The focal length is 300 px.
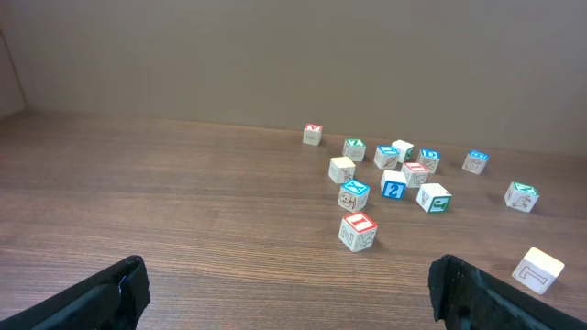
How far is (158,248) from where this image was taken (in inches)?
12.45

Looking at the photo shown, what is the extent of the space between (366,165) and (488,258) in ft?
0.751

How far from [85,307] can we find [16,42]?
721 mm

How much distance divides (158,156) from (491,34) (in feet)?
2.034

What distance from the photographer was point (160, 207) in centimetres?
37.4

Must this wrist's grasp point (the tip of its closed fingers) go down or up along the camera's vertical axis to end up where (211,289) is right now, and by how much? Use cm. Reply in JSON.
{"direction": "down", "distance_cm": 8.3}

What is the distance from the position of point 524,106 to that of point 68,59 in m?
0.904

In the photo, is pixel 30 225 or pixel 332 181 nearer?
pixel 30 225

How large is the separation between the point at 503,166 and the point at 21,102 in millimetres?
962

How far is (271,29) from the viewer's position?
533 millimetres

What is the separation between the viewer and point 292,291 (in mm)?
288

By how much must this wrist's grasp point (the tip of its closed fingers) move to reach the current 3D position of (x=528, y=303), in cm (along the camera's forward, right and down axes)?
(-3.2, 5.1, -0.4)

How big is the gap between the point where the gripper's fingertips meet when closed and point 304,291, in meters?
0.214

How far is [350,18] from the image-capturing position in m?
0.523

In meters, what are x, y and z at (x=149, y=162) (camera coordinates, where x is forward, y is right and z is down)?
(0.463, -0.225, -0.006)

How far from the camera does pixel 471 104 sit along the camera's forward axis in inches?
23.55

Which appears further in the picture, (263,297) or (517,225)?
(517,225)

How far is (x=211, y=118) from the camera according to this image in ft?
2.031

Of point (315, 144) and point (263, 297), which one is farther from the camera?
point (315, 144)

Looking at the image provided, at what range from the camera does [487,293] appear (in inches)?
2.84

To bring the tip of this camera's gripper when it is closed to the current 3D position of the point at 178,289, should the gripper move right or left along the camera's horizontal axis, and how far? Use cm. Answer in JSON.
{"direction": "left", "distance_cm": 10.7}

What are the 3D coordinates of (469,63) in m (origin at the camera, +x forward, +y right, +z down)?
(0.558, 0.332, -0.194)

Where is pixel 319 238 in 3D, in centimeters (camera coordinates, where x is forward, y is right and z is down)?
(35.4, 3.1, 8.6)

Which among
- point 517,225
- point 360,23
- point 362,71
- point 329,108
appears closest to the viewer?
point 517,225

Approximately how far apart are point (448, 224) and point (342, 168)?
0.535 feet

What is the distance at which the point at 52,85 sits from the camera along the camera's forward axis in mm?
586

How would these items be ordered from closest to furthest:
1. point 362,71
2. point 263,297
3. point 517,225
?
point 263,297
point 517,225
point 362,71
